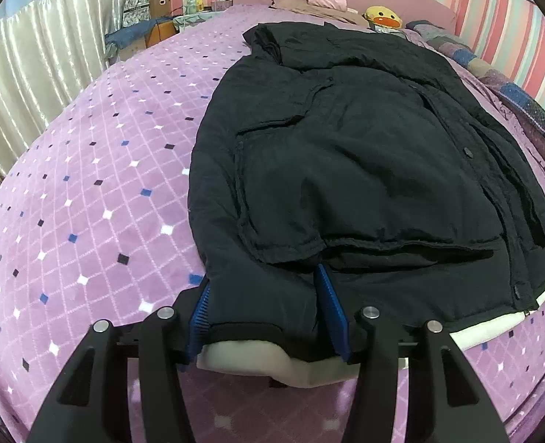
Give me the direct distance from the purple bedspread at 94,208 to the spot at 116,250. Use millimetres. Digits only.
48
Give me the direct distance from the spot at 121,216 to the large black jacket at 359,156. Use millimetres. Digits only.
153
Give me the direct distance from the spot at 275,133 to the spot at 409,273. Use millimetres. Digits only.
114
